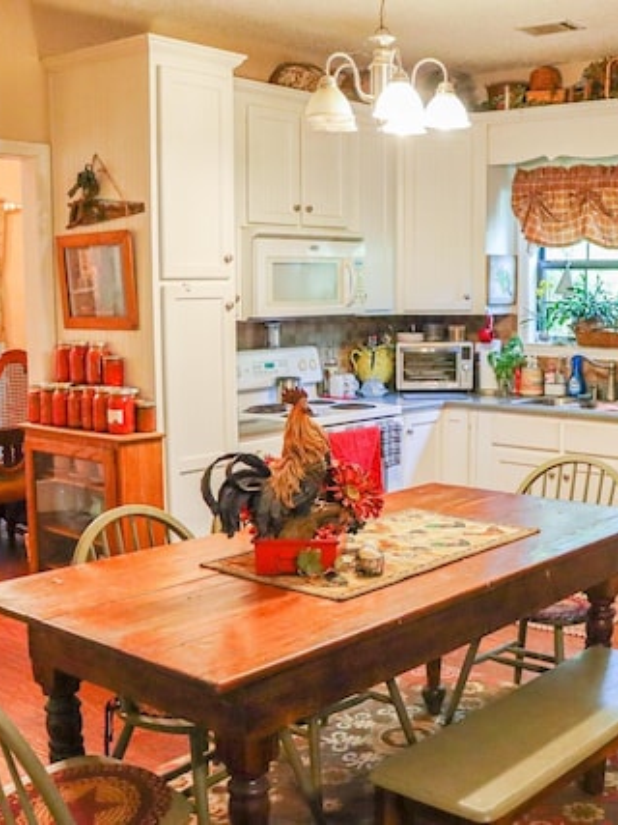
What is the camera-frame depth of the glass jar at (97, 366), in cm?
459.0
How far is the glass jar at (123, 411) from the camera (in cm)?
441.0
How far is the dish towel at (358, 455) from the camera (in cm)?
506.6
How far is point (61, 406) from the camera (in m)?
4.676
